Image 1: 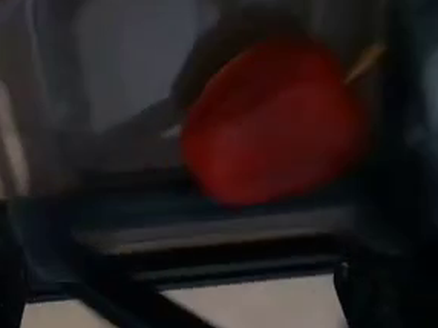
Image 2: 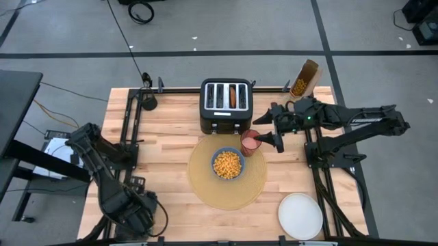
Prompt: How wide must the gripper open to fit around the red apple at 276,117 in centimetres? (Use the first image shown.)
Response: 8.1cm

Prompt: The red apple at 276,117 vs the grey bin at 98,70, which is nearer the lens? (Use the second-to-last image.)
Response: the red apple

